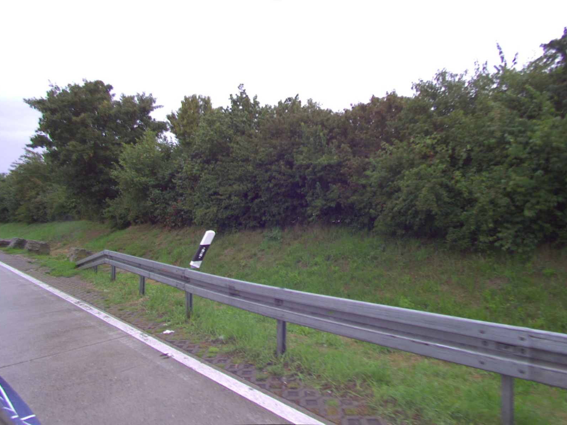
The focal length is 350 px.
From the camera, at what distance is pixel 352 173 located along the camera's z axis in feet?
27.3

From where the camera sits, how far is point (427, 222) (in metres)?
6.85

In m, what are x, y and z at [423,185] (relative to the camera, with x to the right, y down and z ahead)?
(2.42, -0.45, 6.15)

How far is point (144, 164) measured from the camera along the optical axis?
1682 centimetres

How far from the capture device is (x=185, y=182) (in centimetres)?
1398

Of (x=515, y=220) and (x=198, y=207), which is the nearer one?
(x=515, y=220)

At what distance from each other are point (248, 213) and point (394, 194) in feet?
16.4

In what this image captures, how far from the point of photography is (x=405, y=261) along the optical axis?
21.8 feet

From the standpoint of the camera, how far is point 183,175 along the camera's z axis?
13.1m

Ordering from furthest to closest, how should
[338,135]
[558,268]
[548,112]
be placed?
[338,135] > [548,112] > [558,268]

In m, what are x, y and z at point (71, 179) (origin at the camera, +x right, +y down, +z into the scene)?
(-12.89, -1.95, 21.37)

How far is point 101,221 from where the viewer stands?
21.3 meters

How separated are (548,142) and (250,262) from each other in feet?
20.7

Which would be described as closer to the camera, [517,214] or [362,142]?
[517,214]

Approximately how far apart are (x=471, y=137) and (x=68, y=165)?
24672mm

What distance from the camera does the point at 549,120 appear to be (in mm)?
5526

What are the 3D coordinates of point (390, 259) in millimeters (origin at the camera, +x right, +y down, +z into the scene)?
(2062, 875, 6828)

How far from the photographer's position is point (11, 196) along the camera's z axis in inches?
1335

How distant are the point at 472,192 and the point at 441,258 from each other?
1216mm

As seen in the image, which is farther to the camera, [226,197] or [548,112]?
[226,197]

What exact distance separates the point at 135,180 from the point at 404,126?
11.6m

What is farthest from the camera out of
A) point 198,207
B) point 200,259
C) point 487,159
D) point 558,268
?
point 198,207

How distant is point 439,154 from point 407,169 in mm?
809
